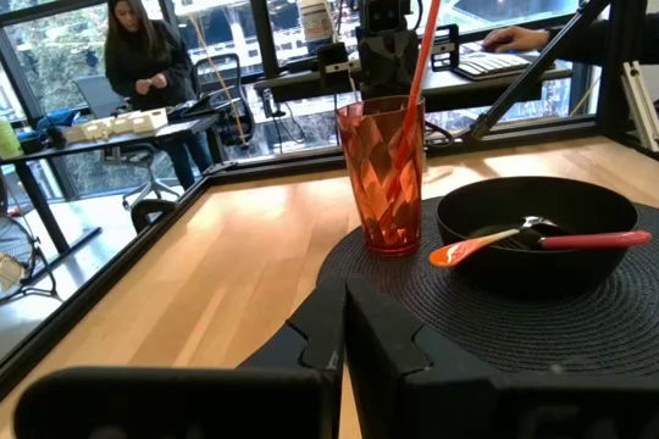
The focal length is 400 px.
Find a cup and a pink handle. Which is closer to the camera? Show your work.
Cup: at (385, 157), depth ≈ 40.1 cm
Pink handle: at (618, 239), depth ≈ 26.6 cm
Compare the depths: 26.6 < 40.1
Closer to the camera: pink handle
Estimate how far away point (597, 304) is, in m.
0.324
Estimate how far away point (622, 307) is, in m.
0.314
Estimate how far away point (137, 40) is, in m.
2.532
